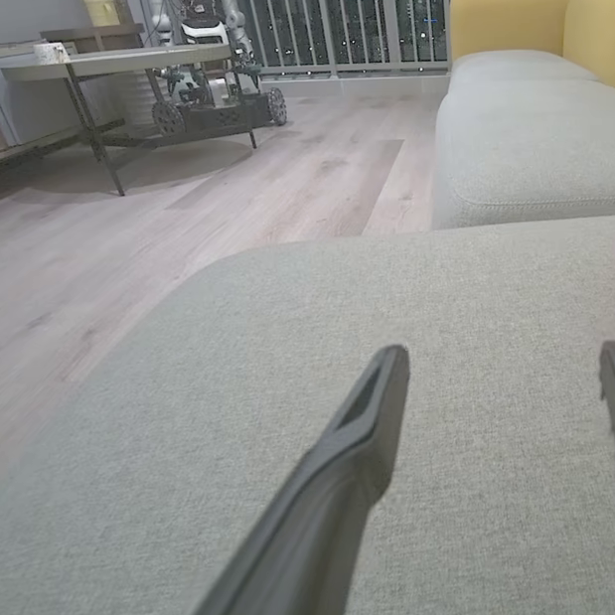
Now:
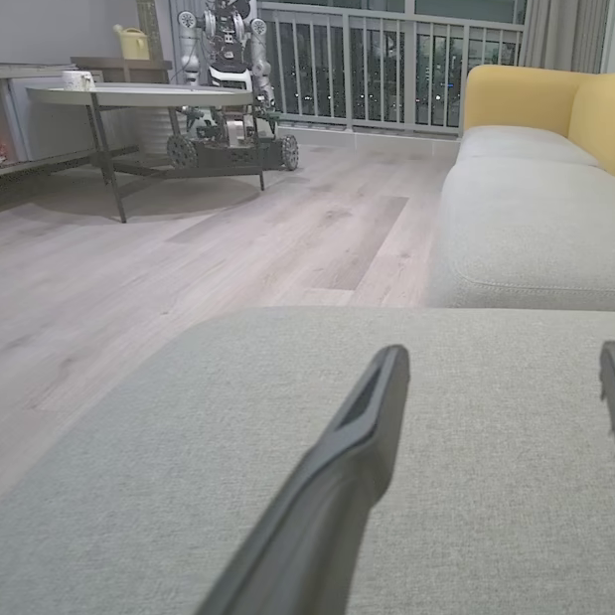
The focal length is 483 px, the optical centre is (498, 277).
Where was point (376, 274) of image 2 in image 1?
[380, 218]
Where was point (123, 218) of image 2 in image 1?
[121, 191]
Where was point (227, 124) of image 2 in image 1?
[209, 84]
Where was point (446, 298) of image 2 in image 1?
[450, 222]
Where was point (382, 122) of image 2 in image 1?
[367, 64]
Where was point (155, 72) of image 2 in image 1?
[127, 37]
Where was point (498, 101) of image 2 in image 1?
[485, 25]
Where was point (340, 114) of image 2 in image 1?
[323, 61]
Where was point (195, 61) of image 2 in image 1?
[166, 19]
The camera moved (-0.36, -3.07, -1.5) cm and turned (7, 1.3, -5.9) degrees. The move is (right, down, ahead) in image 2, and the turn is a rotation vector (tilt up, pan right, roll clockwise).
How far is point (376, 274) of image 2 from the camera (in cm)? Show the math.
Same point in image 1: (380, 218)
Lens distortion: small
With the camera's turn undone = (380, 218) rotated by (-7, -1.3, 5.9) degrees = (373, 265)
Parallax in y = 265 - 274 = -9 px, too small to triangulate
Depth by eye ≈ 151.6 cm
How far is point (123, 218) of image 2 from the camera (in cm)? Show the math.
Same point in image 1: (121, 191)
Lens distortion: too large to triangulate
Depth by eye ≈ 177.4 cm
